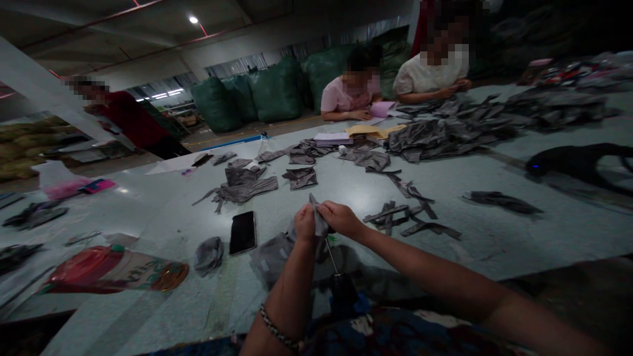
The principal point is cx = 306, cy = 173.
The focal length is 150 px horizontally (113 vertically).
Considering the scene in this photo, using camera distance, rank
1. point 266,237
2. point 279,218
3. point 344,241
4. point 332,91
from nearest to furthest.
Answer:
point 344,241 → point 266,237 → point 279,218 → point 332,91

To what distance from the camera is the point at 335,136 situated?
833 mm

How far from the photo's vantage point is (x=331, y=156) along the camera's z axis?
0.763 meters

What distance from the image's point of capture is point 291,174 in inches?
25.51

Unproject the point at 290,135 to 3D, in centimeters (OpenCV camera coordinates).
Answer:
(-12.6, -40.1, 121.7)

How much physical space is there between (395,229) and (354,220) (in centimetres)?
18.7

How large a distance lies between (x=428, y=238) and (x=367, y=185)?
0.246 m

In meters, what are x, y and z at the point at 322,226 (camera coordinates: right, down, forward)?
(0.033, 0.139, 0.300)

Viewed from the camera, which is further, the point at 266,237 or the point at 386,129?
the point at 386,129

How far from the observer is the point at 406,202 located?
1.465 ft

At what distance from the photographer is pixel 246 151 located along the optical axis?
1.051 m

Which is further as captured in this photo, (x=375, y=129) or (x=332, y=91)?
(x=332, y=91)

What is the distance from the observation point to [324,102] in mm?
1154

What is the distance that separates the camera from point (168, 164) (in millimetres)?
1199

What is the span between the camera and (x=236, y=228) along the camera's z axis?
477mm

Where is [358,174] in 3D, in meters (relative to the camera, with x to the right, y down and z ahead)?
(0.207, 0.007, 0.596)

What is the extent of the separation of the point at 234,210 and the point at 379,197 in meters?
0.516

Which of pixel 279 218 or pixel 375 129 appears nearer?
pixel 279 218

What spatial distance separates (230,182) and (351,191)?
50.7 cm

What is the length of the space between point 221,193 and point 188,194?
26.4 cm

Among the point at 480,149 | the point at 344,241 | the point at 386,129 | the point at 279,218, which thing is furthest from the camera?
the point at 386,129

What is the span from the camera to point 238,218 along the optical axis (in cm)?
51.0

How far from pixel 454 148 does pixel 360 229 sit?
60.4 cm
